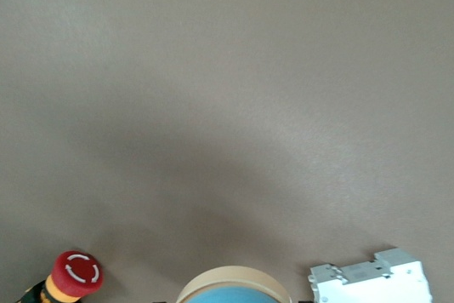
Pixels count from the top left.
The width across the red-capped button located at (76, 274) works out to 35 mm.
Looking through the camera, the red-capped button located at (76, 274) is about 241 mm away.
